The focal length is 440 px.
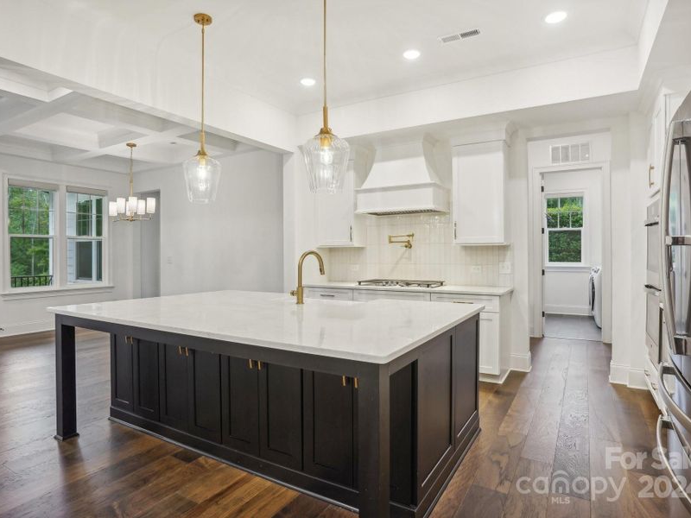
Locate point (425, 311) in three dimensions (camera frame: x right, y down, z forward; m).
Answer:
(0.46, 0.30, 2.55)

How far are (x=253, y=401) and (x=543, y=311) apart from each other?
16.8 ft

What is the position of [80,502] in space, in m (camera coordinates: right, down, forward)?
(-1.29, 1.18, 2.12)

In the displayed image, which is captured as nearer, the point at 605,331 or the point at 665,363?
the point at 665,363

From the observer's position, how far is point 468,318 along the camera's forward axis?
2.58 meters

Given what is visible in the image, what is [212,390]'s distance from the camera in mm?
2539

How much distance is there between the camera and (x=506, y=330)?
440cm

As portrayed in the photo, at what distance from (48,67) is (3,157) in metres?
4.55

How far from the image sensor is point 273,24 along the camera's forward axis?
319 cm

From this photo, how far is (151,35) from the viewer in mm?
3338

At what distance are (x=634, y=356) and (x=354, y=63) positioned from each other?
11.7 ft

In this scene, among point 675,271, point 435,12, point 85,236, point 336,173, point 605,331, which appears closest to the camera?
point 675,271

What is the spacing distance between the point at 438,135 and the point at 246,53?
212 centimetres

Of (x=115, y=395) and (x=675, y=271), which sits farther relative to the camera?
(x=115, y=395)

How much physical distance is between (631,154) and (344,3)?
112 inches

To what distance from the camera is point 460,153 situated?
14.6 ft

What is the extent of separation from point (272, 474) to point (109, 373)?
2819 mm

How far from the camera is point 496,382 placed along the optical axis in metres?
4.07

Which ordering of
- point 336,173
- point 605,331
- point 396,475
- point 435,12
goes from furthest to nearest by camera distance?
point 605,331 > point 435,12 > point 336,173 > point 396,475

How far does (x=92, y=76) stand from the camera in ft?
10.1

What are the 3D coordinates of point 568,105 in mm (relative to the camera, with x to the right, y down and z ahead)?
(1915, -1315, 3774)

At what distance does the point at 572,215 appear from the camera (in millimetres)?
8222

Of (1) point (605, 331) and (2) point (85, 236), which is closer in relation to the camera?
(1) point (605, 331)
